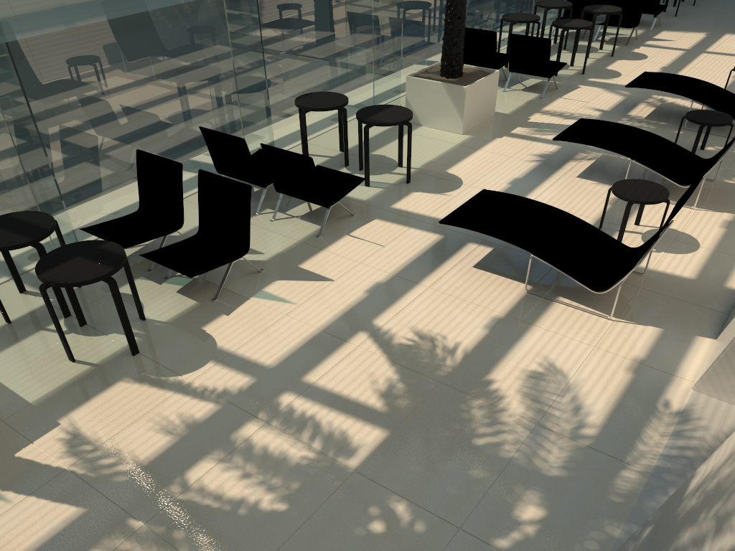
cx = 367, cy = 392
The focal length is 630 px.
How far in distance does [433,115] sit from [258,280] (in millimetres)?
4676

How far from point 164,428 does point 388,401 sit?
1.68m

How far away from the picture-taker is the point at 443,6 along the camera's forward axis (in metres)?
10.4

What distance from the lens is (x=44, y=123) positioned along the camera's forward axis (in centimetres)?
592

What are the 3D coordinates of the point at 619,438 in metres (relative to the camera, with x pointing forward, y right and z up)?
(4.46, 1.80, -0.33)

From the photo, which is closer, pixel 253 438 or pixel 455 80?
pixel 253 438

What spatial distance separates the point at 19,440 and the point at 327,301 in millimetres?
2785

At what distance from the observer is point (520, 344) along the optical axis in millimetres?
5302

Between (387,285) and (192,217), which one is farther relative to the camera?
(192,217)

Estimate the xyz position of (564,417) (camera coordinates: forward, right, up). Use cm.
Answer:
(463, 146, -19)

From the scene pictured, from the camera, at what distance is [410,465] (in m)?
4.30

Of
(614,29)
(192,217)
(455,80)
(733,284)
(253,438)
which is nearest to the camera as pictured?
(253,438)

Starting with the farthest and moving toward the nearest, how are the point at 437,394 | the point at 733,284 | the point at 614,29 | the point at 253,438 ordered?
the point at 614,29 → the point at 733,284 → the point at 437,394 → the point at 253,438

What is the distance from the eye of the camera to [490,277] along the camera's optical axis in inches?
241

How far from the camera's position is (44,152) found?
5529 millimetres

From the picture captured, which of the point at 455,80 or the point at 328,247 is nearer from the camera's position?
the point at 328,247

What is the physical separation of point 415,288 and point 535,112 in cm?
547

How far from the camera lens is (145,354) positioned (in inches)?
208

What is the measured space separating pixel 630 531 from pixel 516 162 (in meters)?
5.87

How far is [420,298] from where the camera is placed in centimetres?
586

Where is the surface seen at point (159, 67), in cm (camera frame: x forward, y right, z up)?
(666, -221, 346)

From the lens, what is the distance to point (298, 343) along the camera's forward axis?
5369 millimetres

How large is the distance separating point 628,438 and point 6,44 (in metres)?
5.68
